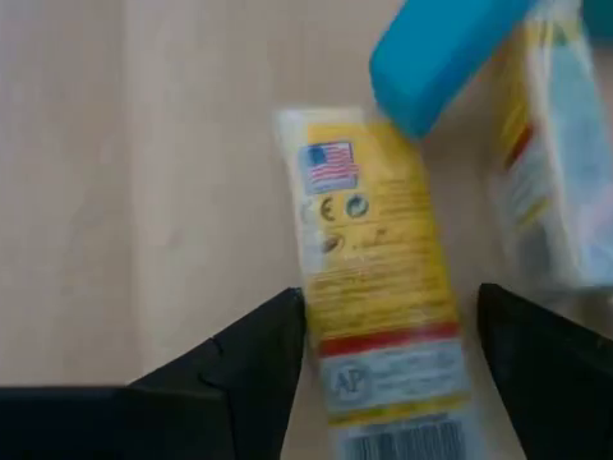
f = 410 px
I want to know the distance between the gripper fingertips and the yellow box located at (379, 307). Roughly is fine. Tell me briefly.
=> 1 centimetre in a straight line.
